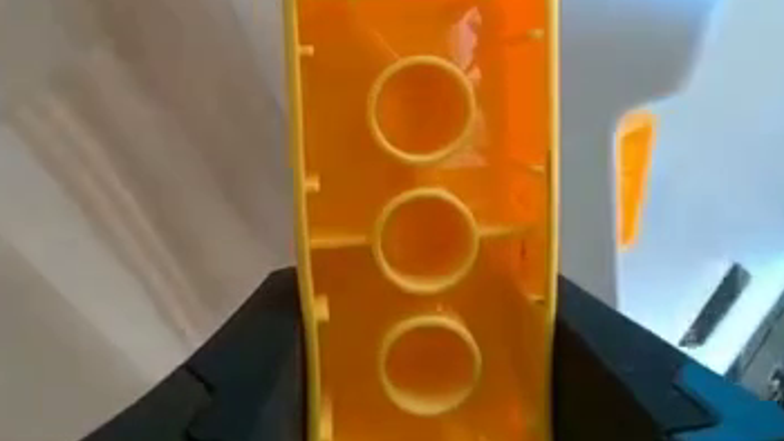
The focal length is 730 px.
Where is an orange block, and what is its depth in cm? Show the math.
Location: (424, 224)
Endpoints: (297, 242), (558, 229)
Size in the image = sqrt((558 - 297)^2 + (242 - 229)^2) = 261 px
True size ≈ 3.1 cm
Distance = focal length * true size / size in the image = 730 * 3.1 / 261 = 8.7 cm
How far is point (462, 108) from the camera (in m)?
0.087
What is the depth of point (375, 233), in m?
0.089
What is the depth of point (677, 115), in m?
0.356
